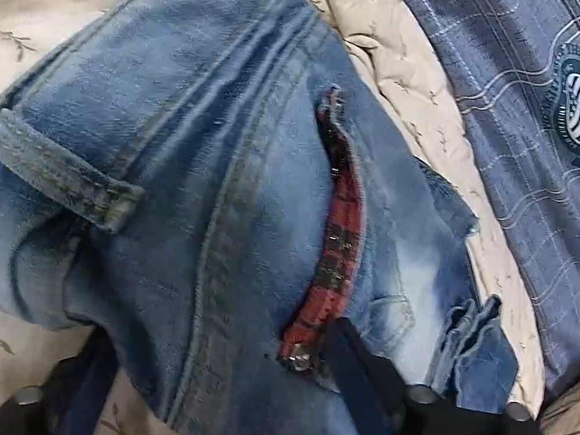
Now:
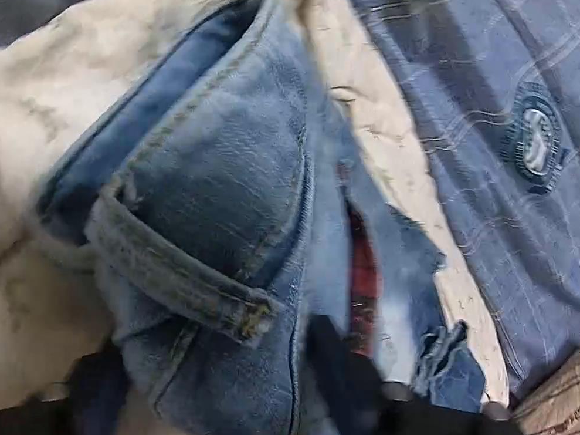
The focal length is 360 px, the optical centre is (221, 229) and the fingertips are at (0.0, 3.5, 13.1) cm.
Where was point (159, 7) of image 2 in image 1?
out of view
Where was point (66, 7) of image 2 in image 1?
out of view
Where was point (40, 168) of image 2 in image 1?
[4, 86]
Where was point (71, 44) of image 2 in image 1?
out of view
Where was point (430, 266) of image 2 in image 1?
[461, 229]
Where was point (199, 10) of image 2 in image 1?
out of view
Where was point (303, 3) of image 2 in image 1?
out of view
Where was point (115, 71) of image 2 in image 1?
[97, 4]
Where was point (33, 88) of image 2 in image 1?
[13, 21]
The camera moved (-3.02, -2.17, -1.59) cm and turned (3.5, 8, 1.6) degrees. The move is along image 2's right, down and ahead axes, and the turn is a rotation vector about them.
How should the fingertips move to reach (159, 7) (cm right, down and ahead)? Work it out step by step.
Same point in image 1: out of view, so can't triangulate
Depth ≈ 14.8 cm
Right of the camera ≈ -3.0 cm
Down from the camera ≈ -10.7 cm
Offset = (right, down, depth) − fingertips = (-3.0, -10.7, 14.8) − (0.0, 3.5, 13.1) = (-3.0, -14.2, 1.7) cm
Between the fingers? no
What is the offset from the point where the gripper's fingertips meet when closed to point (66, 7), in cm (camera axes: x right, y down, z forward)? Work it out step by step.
Same point in image 1: out of view, so can't triangulate
Depth ≈ 12.4 cm
Right of the camera ≈ -6.7 cm
Down from the camera ≈ -9.6 cm
Offset = (right, down, depth) − fingertips = (-6.7, -9.6, 12.4) − (0.0, 3.5, 13.1) = (-6.7, -13.1, -0.7) cm
Between the fingers? no
